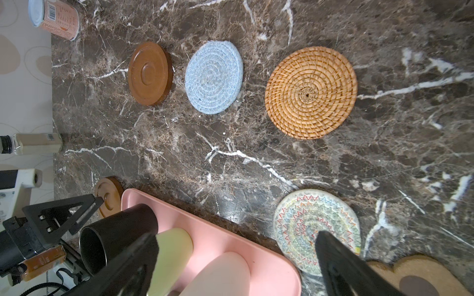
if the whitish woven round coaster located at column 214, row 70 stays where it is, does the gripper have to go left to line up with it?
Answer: Yes.
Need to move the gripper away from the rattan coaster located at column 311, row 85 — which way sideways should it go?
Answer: Left.
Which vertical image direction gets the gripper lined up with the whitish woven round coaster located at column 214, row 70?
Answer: Up.
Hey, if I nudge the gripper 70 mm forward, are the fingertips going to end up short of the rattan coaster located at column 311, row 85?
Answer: Yes.
